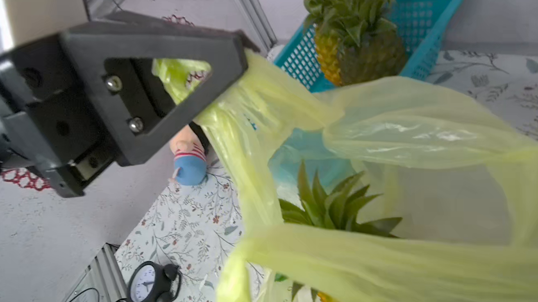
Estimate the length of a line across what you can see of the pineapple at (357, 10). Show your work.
Actual size ≈ 13.8 cm
Edges: (305, 23), (393, 2)
Size in the image = sqrt((393 - 305)^2 + (23 - 2)^2) = 90 px
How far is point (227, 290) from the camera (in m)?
0.089
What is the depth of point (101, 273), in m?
0.735
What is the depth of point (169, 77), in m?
0.138
